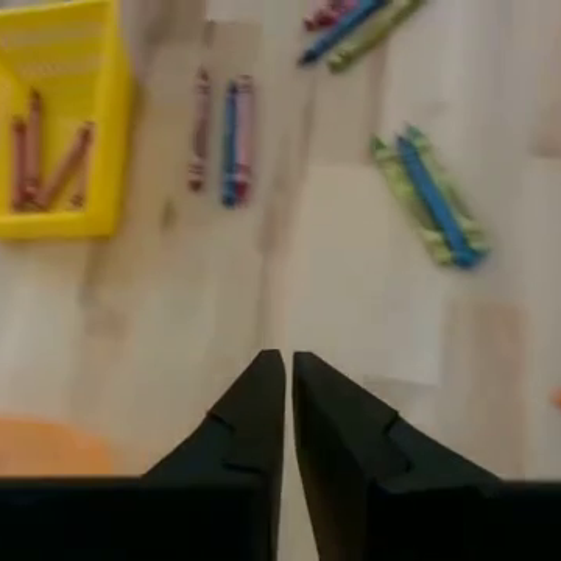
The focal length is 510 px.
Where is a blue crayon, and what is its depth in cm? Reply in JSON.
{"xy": [465, 256], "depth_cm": 27.9}
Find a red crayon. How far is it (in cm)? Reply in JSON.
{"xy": [198, 158], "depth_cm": 32.8}
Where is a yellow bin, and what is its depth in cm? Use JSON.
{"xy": [49, 49], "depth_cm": 34.5}
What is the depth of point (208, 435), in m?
0.068
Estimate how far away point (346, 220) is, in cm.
30.4
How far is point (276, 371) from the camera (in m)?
0.093
